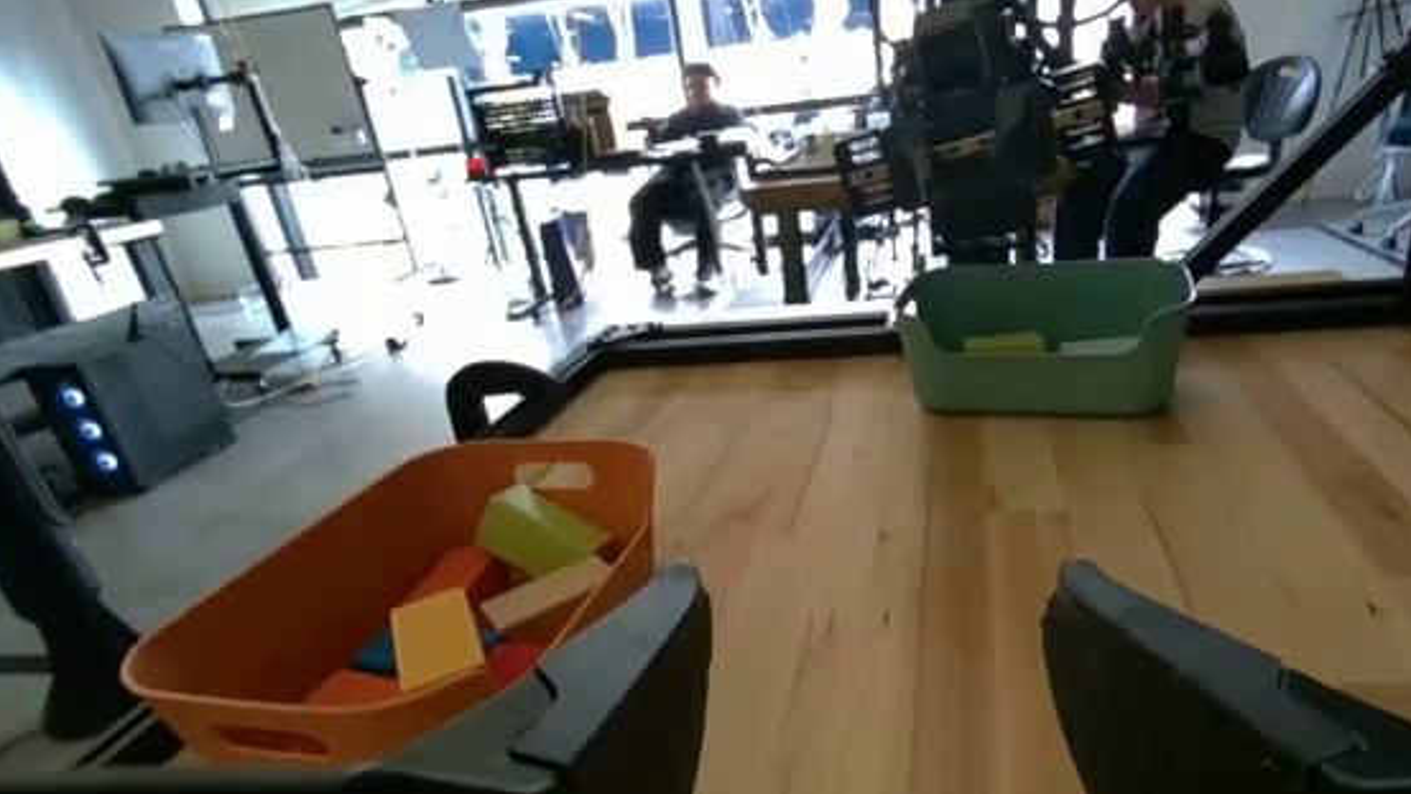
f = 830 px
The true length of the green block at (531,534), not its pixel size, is 5.1 cm.
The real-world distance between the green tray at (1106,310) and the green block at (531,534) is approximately 38.9 cm.
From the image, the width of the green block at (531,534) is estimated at 3.4 cm.
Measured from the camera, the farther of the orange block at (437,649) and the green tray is the green tray.
